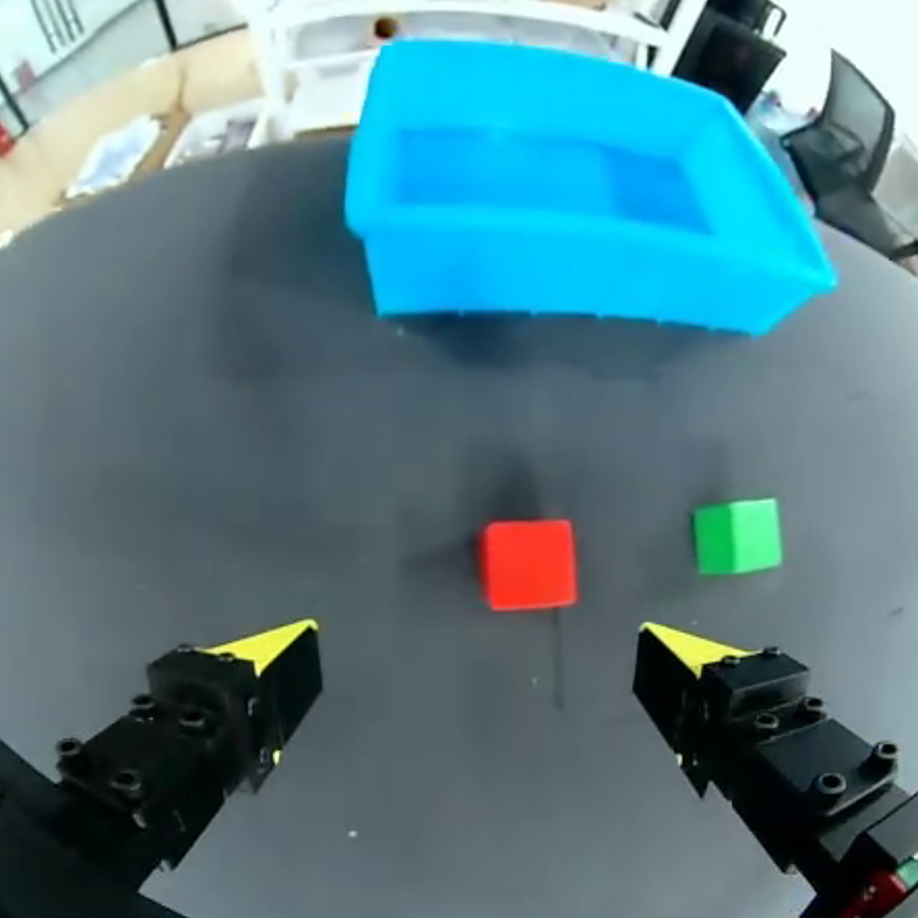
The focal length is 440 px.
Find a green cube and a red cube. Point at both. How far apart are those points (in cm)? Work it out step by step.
Green cube: pixel (737, 536), depth ~ 15.8 cm
Red cube: pixel (530, 561), depth ~ 14.6 cm
Difference across the image ~ 9.1 cm
Depth difference = 15.8 - 14.6 = 1.2 cm
Distance = sqrt(difference across the image**2 + depth difference**2) = sqrt(9.1**2 + 1.2**2) = 9.2 cm
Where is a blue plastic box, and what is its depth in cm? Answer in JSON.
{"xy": [573, 197], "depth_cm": 21.9}
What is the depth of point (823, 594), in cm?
18.9
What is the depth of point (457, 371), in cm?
19.0
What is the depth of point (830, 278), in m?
0.15
